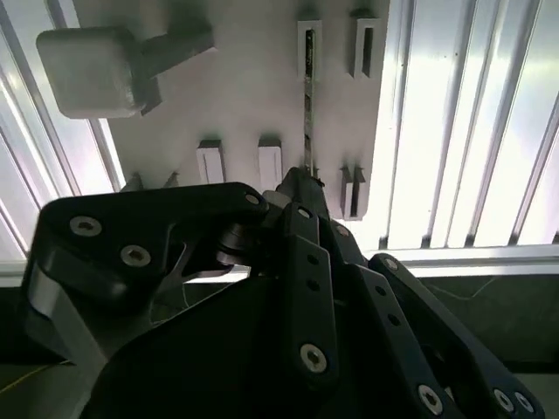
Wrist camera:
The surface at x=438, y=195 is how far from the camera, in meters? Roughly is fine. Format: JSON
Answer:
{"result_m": 0.30}
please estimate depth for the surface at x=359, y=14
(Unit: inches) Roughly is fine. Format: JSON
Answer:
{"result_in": 9}
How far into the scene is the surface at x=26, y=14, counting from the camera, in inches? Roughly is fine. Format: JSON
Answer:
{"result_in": 9}
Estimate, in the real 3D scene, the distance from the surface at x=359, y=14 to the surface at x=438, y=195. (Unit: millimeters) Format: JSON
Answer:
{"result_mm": 163}
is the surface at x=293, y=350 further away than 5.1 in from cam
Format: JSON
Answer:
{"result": false}
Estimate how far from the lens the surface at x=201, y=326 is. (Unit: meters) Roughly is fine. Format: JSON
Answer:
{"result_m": 0.07}
